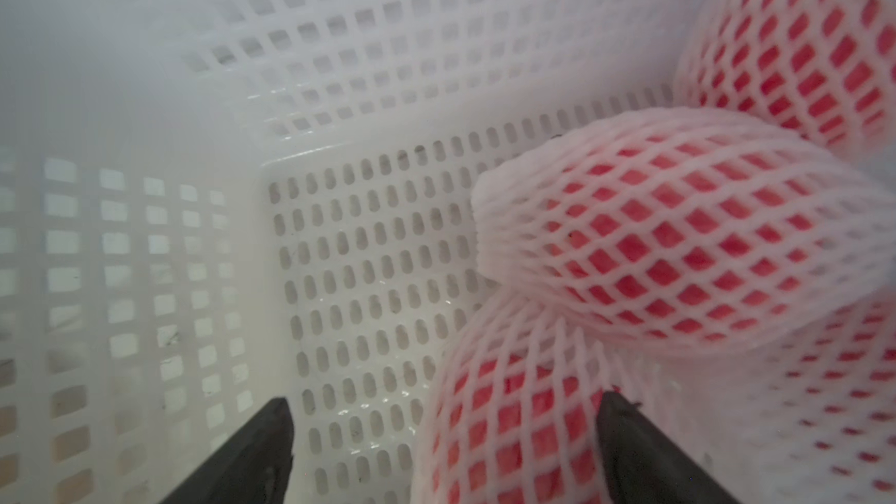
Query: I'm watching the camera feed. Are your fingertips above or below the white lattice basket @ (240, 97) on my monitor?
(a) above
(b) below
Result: (b)
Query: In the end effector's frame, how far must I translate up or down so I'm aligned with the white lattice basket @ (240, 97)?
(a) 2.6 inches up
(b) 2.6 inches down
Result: (a)
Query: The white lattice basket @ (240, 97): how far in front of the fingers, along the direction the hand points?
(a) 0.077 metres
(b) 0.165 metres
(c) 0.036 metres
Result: (a)
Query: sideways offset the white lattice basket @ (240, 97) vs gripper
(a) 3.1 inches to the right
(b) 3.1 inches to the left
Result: (b)
